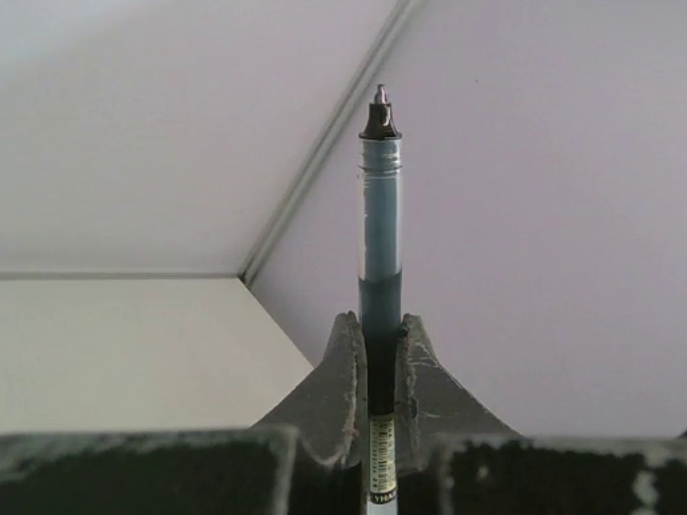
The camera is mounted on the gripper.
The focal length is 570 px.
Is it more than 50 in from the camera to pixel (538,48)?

no

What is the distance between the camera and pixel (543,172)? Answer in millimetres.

849 mm

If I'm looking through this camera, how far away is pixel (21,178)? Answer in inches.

30.5 in

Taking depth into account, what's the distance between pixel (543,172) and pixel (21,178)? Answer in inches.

28.5 in

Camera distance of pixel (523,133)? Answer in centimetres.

87.0 cm

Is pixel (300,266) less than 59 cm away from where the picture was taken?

no

